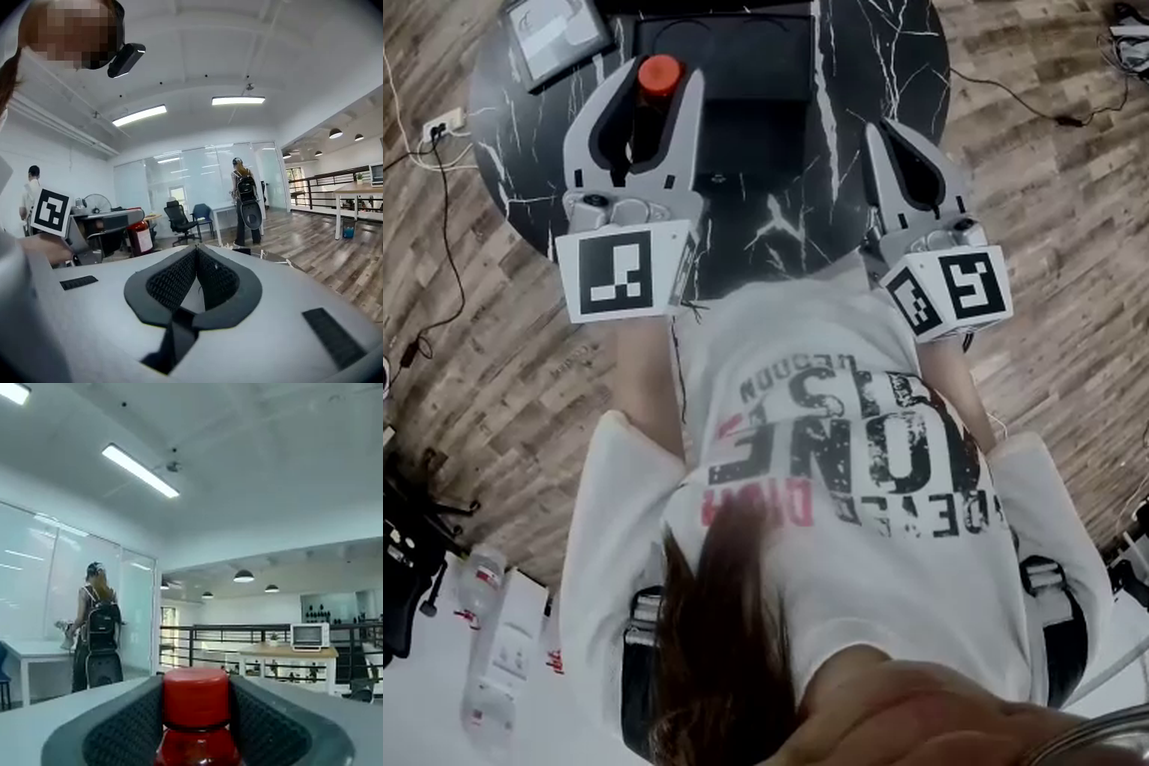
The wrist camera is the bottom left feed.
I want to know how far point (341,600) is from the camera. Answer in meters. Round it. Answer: approximately 4.7 metres
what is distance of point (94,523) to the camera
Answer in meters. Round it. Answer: approximately 3.1 metres
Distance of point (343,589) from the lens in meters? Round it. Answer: approximately 4.6 metres
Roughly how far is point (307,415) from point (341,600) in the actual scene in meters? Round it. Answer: approximately 4.4 metres
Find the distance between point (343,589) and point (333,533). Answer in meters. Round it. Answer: approximately 2.8 metres
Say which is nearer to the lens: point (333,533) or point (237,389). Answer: point (237,389)
